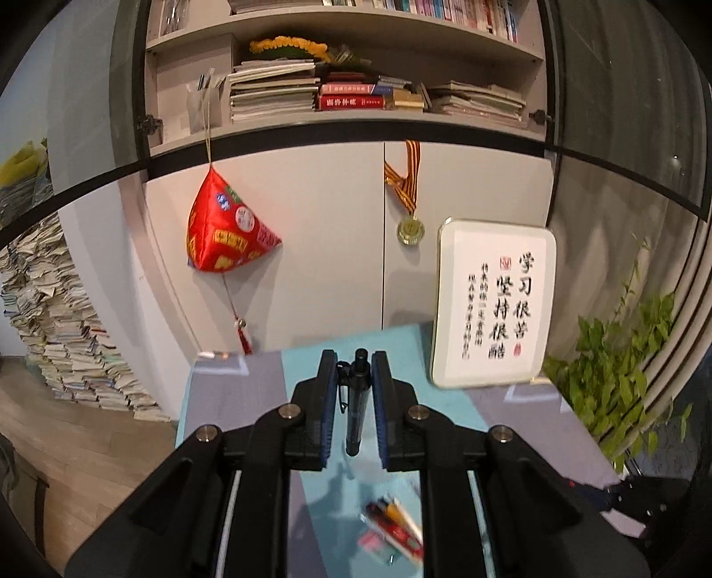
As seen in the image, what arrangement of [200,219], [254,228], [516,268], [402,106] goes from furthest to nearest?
1. [402,106]
2. [254,228]
3. [200,219]
4. [516,268]

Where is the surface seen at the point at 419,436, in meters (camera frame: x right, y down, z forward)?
(0.018, 0.043, 0.070)

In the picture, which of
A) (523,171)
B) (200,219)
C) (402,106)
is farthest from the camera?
(523,171)

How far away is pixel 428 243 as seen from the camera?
2.110 feet

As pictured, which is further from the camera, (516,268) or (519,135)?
(519,135)

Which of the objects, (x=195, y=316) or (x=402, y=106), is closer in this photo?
(x=402, y=106)

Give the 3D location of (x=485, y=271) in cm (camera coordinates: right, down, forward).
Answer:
(17.4, -2.5, 34.2)

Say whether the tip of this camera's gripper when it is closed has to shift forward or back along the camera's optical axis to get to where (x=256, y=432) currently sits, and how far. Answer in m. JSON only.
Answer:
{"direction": "back", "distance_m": 0.063}

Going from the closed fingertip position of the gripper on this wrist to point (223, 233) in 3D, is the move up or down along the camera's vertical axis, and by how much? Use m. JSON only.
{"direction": "up", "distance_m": 0.126}

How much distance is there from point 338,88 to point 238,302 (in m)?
0.528

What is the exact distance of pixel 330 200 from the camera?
21.16 inches

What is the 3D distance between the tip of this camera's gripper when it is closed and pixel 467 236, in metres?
0.275

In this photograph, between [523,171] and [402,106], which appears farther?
[523,171]

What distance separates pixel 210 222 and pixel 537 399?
1.957 feet

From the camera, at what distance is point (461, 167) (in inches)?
21.72

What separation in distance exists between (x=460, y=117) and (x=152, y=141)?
69.1cm

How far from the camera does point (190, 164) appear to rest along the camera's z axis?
0.440m

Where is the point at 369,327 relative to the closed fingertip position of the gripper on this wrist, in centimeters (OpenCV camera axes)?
(3.2, 6.7, 61.5)

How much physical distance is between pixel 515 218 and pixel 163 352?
102.2 centimetres

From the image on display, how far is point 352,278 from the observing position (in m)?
0.652

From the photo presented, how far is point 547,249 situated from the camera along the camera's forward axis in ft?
1.077

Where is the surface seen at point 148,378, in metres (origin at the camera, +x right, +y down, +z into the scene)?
(-0.620, 0.262, 0.604)

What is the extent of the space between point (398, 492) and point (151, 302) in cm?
60.7

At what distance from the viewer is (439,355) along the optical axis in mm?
365

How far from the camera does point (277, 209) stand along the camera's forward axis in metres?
0.522

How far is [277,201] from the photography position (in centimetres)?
51.3

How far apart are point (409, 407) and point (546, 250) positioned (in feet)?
1.222
